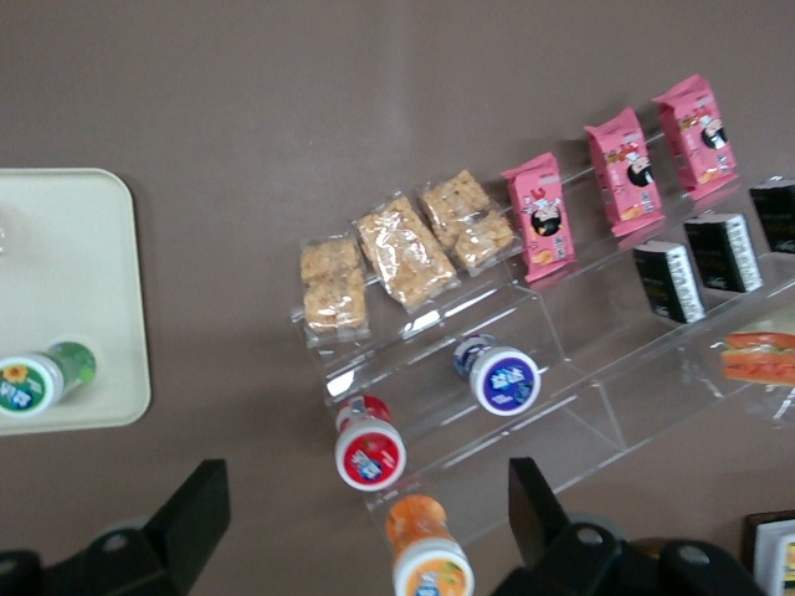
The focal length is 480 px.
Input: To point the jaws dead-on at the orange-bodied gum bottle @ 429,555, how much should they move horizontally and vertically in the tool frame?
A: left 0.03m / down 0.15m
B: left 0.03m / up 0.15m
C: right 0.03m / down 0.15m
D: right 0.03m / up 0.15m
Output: C
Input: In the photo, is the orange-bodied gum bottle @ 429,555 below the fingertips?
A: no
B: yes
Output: B
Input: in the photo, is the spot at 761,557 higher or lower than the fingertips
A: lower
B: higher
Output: A
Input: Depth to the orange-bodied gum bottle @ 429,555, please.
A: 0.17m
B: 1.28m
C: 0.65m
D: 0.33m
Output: D
